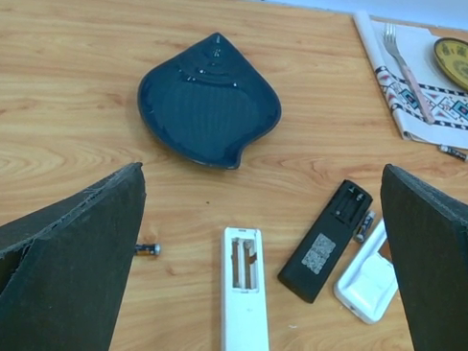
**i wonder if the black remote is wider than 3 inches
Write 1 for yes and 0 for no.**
0

